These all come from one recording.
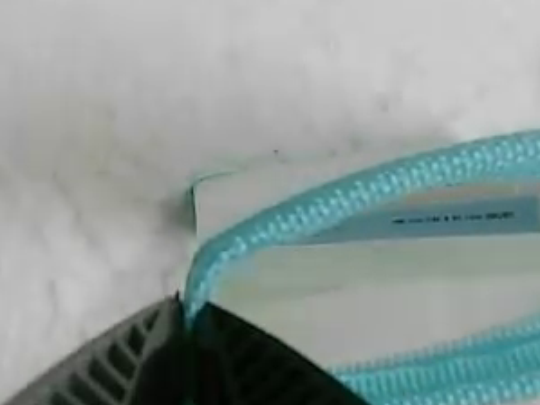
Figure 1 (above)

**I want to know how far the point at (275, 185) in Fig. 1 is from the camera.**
approx. 29.8 centimeters

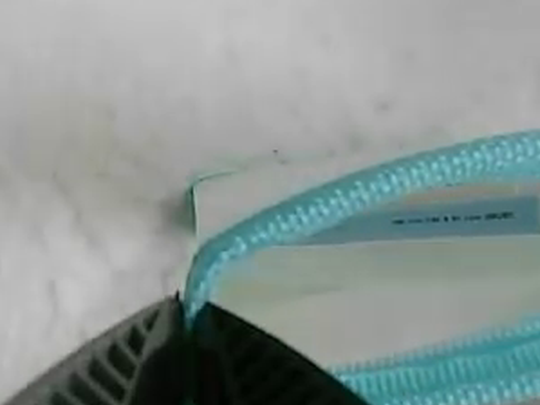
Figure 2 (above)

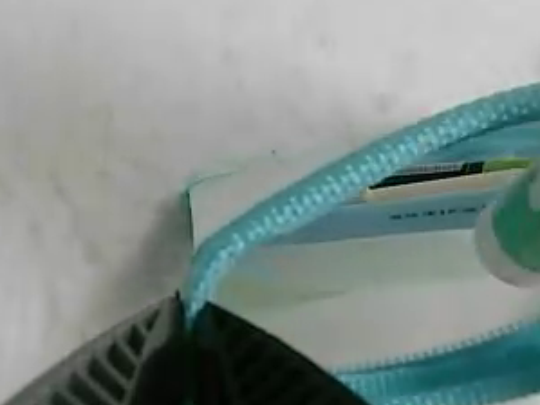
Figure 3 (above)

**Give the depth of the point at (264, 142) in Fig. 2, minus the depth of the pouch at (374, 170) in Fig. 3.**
16.6 centimeters

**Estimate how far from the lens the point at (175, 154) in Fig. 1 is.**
approx. 30.4 centimeters

